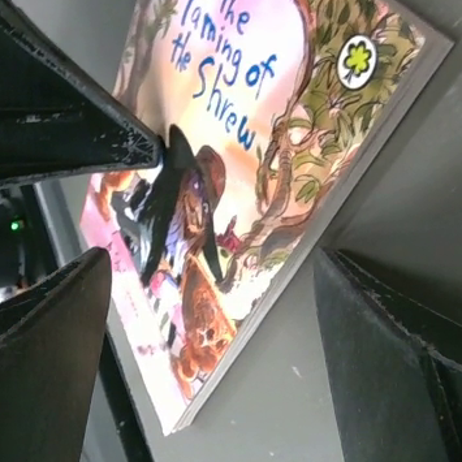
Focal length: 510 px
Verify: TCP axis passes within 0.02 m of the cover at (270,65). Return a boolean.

False

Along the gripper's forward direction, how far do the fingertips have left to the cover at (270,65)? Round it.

4 cm.

